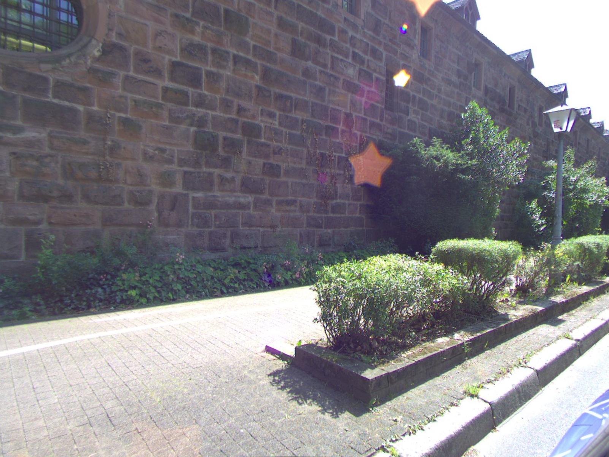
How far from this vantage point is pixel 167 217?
23.5 feet

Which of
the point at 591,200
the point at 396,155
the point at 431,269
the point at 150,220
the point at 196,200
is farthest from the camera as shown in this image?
the point at 591,200

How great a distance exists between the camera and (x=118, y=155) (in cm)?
654

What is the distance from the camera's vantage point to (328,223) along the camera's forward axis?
10294 millimetres

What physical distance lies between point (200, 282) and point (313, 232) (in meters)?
4.23

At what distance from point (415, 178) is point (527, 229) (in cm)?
969

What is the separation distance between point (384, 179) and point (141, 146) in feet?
22.0

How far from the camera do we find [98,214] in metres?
6.39

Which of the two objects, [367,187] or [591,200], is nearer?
[367,187]

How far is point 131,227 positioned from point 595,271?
9614 mm

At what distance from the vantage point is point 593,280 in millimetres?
7862

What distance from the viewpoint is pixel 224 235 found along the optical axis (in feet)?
26.5

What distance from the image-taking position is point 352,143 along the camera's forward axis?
35.3 ft

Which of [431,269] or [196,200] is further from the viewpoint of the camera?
[196,200]

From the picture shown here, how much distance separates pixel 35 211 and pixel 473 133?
38.8 feet

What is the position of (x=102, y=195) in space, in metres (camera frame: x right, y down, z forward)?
(-3.47, -0.55, 6.38)

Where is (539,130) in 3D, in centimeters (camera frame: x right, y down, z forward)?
(1290, -519, 2109)

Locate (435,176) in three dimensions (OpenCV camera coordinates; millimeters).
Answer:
(3836, -1472, 11163)

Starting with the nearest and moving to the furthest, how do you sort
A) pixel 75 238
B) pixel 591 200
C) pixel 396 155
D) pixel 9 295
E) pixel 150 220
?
pixel 9 295 < pixel 75 238 < pixel 150 220 < pixel 396 155 < pixel 591 200

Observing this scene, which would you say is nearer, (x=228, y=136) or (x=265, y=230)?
(x=228, y=136)

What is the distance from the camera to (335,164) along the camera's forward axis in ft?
34.0

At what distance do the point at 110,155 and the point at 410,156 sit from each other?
773cm

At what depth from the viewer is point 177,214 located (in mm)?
7302
